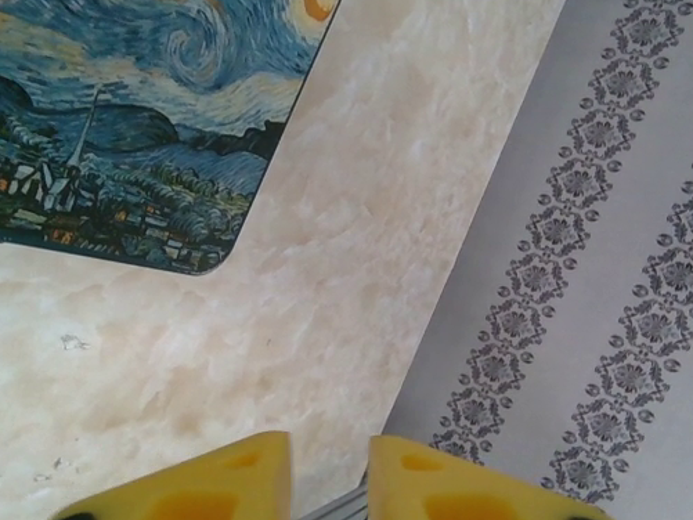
### depth of the patterned wall seen at 612,270
Measure in inches. Roughly is fine.
24

### whether the spot at 90,21 is farther from the viewer than the spot at 358,53
No

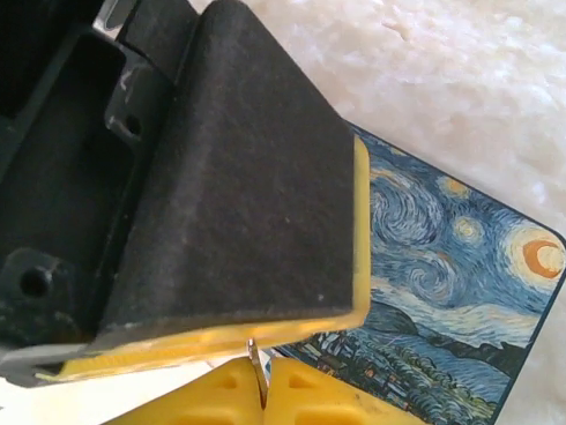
### depth of the spot at 524,140
Measure in inches. Roughly is fine.
14

### whether the spot at 551,127 is farther from the viewer than the spot at 468,226
Yes

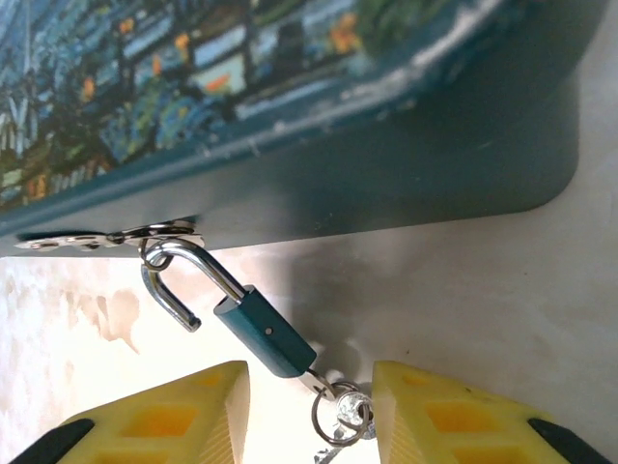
### depth of the padlock seen at 263,333
Measure in inches. Roughly is fine.
4

### whether the spot at 387,444 is farther from the viewer than the spot at 91,362
No

